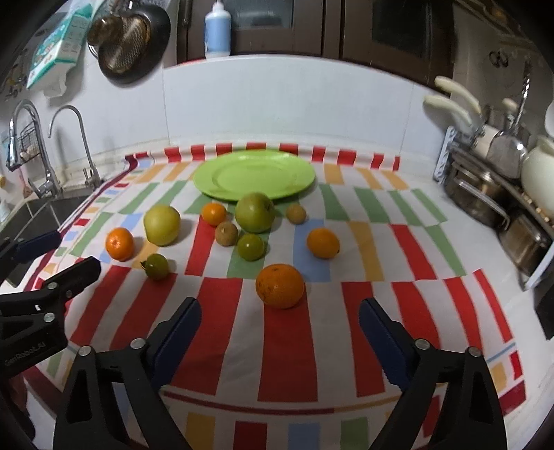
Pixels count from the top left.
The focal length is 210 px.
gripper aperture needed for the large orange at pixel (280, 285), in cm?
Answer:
4.3 centimetres
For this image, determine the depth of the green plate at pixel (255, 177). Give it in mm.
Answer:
375 millimetres
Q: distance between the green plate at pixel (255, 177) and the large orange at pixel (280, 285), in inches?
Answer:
10.1 inches
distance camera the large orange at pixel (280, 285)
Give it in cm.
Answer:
16.9 centimetres
